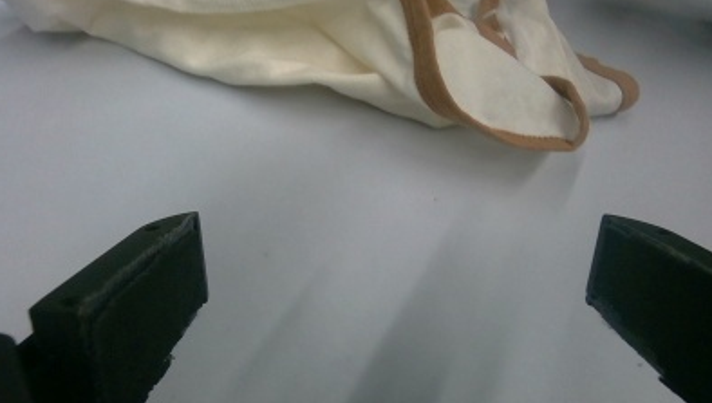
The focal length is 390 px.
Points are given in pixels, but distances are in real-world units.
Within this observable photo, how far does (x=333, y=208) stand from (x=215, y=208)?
45 millimetres

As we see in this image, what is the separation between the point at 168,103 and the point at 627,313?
18.1 cm

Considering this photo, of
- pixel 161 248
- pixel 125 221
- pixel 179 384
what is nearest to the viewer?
pixel 161 248

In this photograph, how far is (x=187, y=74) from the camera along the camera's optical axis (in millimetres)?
186

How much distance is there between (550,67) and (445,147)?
7.1cm

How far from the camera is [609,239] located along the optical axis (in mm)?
85

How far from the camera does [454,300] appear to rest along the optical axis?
146 millimetres

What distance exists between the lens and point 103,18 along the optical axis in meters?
0.184

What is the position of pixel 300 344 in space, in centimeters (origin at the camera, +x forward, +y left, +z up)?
(13.0, 1.8, -4.7)

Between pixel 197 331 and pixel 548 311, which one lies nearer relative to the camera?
pixel 197 331

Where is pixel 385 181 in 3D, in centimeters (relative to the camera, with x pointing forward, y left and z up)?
(17.1, -1.3, 0.9)

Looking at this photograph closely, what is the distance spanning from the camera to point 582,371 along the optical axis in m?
0.139

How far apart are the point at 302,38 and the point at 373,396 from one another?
0.162 meters

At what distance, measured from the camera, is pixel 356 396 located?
0.124 meters

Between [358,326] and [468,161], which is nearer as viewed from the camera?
[358,326]

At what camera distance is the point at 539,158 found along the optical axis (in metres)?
0.193

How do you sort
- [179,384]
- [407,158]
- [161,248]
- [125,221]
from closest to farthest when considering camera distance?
1. [161,248]
2. [179,384]
3. [125,221]
4. [407,158]

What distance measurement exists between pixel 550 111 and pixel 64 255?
204 mm

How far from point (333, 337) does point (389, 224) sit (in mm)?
50

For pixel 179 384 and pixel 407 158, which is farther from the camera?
pixel 407 158

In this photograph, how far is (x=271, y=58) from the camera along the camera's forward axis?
0.611ft

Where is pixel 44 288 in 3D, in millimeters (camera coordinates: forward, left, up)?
(127, 100, -28)

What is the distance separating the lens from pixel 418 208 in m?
0.166
